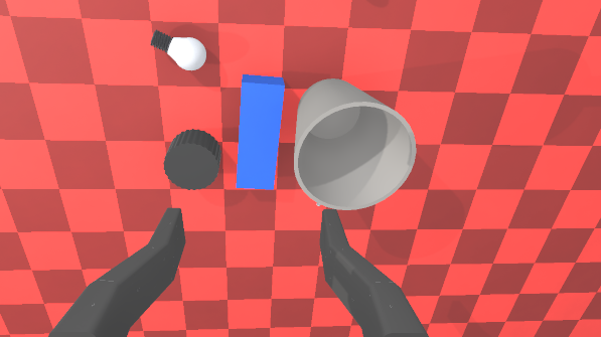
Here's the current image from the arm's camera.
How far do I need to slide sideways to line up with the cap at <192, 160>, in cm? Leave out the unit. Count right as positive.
-6.1

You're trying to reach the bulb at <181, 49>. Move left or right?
left

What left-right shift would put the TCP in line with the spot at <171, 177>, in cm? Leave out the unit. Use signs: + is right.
-8.1

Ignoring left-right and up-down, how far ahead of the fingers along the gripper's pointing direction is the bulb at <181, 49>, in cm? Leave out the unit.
14.0

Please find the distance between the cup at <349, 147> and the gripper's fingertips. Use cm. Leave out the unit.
16.8

